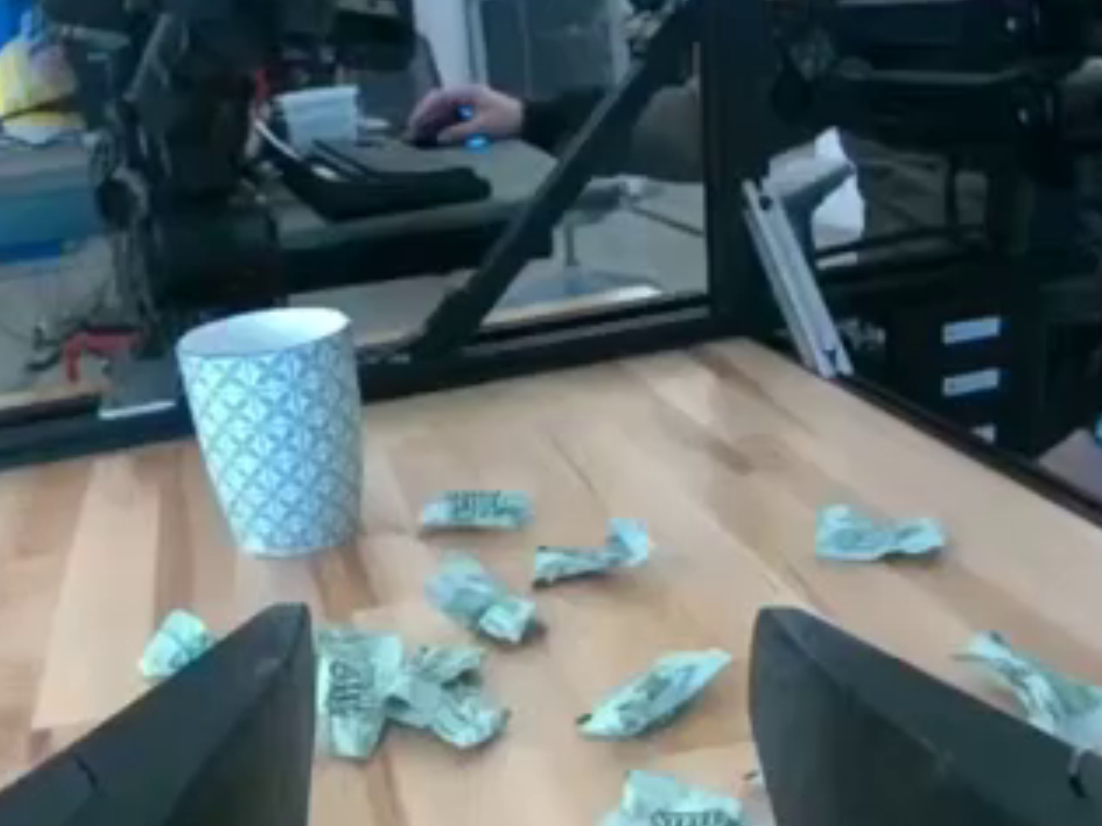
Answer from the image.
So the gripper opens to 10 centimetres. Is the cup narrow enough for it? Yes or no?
yes
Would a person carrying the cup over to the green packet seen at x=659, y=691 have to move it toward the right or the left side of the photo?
right
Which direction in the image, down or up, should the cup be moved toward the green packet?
down
